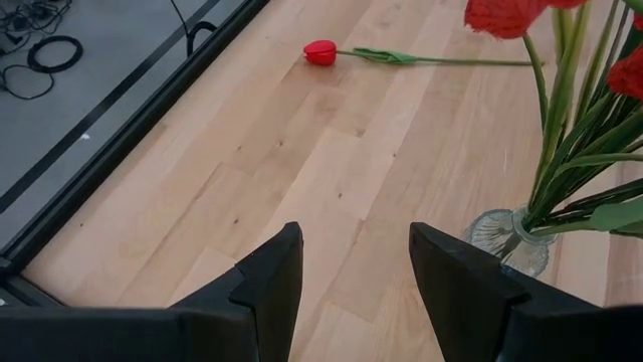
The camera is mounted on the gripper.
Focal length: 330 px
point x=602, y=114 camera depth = 16 cm
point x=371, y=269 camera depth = 35 cm
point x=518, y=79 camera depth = 48 cm
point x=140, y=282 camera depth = 34 cm
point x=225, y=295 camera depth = 6 cm
